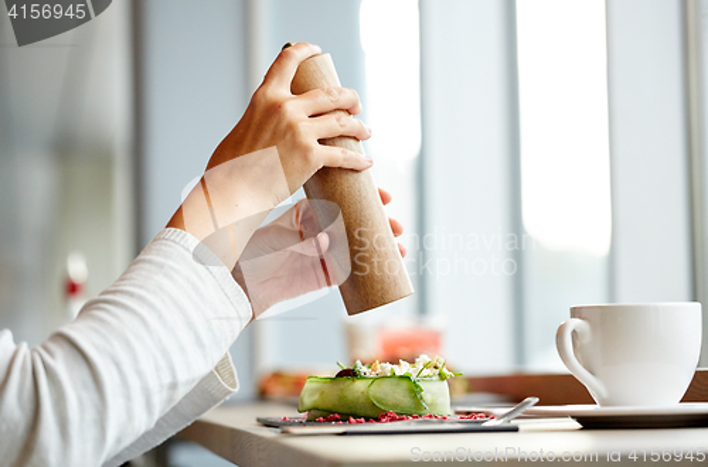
Q: Estimate depth: the white ceramic cup at pixel x=633, y=351.
A: Around 86.2cm
Q: Give me the depth of the spot at x=647, y=375.
A: Around 86.4cm
Q: Checking: how far is the wooden pepper grinder at pixel x=354, y=211 from my camera right now?
A: Around 89.1cm
Q: Looking at this photo, what's the depth of the spot at x=289, y=248?
A: Around 102.6cm
Q: Please report the distance between the lens and the spot at x=666, y=326.
A: Around 85.7cm
Q: Work out how far the spot at x=215, y=296 is from the camera's viewpoint.
A: Around 77.9cm
